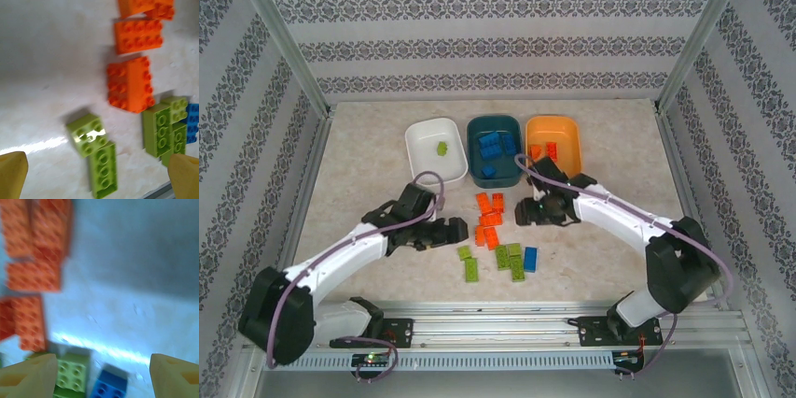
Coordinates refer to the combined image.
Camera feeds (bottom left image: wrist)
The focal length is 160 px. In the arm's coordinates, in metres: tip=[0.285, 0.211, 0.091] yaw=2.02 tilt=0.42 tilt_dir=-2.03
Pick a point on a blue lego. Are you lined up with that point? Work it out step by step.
Blue lego: at (108, 387)
Spot straight below the gripper: (123, 325)
Gap right in the image ≈ -0.011 m
Gap up in the image ≈ -0.060 m
Image right, in the arm's axes = (cos(yaw), sin(yaw)) = (cos(2.02), sin(2.02)) = (-0.434, 0.901)
Image up, in the arm's axes = (-sin(yaw), cos(yaw)) = (-0.901, -0.434)
Move = gap right · image right + gap up · image up = -0.011 · (-0.434, 0.901) + (-0.060) · (-0.901, -0.434) = (0.059, 0.016) m
Goal = tip + move = (0.285, 0.211) + (0.059, 0.016) = (0.344, 0.227) m
Length of the move = √(0.059² + 0.016²) = 0.061 m
Lined up (within 0.02 m)? 0.061 ≥ 0.02, so no
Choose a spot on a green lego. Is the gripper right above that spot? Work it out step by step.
Green lego: at (71, 371)
Spot straight below the gripper: (123, 325)
Gap right in the image ≈ -0.050 m
Gap up in the image ≈ -0.046 m
Image right, in the arm's axes = (cos(yaw), sin(yaw)) = (cos(2.02), sin(2.02)) = (-0.434, 0.901)
Image up, in the arm's axes = (-sin(yaw), cos(yaw)) = (-0.901, -0.434)
Move = gap right · image right + gap up · image up = -0.050 · (-0.434, 0.901) + (-0.046) · (-0.901, -0.434) = (0.063, -0.025) m
Goal = tip + move = (0.285, 0.211) + (0.063, -0.025) = (0.348, 0.186) m
Length of the move = √(0.063² + (-0.025)²) = 0.068 m
Lined up (within 0.02 m)? 0.068 ≥ 0.02, so no
